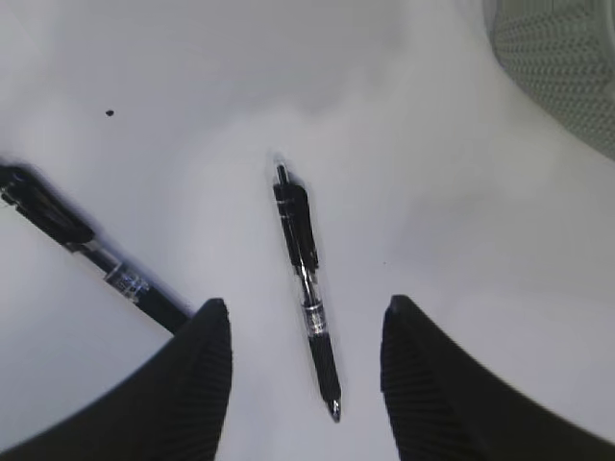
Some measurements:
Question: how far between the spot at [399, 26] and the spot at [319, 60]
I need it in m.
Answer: Approximately 0.044 meters

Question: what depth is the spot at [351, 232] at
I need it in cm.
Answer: Approximately 25.4 centimeters

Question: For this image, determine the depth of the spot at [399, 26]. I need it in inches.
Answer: Approximately 9.4 inches

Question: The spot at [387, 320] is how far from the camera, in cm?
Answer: Approximately 11.2 centimeters

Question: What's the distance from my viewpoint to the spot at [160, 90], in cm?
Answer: Approximately 22.1 centimeters

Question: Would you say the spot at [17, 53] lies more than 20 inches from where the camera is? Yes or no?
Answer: No

